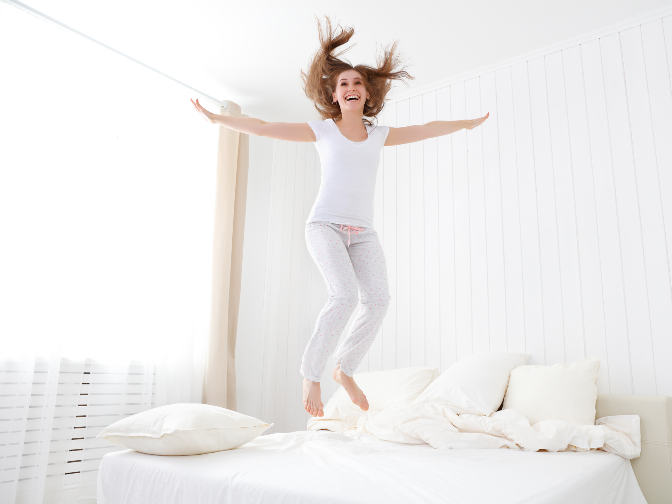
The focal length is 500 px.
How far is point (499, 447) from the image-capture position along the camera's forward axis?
79.0 inches

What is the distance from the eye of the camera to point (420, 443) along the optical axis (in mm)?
2111

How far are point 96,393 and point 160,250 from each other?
915mm

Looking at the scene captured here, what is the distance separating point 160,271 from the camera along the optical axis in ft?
10.4

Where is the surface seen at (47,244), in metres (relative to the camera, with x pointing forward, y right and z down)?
(2.62, -1.51, -0.04)

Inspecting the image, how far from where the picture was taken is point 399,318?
3.28m

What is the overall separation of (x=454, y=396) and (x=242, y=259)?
185 cm

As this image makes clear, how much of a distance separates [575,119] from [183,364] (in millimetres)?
2779

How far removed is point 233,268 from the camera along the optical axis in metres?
3.54

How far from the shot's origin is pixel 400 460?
1669 millimetres

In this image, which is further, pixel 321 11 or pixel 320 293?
pixel 320 293

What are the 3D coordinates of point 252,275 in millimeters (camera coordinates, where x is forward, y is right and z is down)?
(3858, -648, 185)

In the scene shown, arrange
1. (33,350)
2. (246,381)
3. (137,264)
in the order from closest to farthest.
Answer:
1. (33,350)
2. (137,264)
3. (246,381)

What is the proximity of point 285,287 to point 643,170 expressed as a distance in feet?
8.19

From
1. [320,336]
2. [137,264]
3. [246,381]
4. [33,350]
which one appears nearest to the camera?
[320,336]

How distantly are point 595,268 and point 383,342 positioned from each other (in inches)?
53.5

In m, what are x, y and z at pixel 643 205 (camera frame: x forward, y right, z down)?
(2.56, 1.58, -0.24)

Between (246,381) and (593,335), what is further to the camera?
(246,381)

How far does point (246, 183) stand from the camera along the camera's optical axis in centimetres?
367

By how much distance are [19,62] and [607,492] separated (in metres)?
3.30

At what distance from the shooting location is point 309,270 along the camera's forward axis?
3.88m

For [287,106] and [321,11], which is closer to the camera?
[321,11]

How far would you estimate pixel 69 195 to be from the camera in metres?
2.76
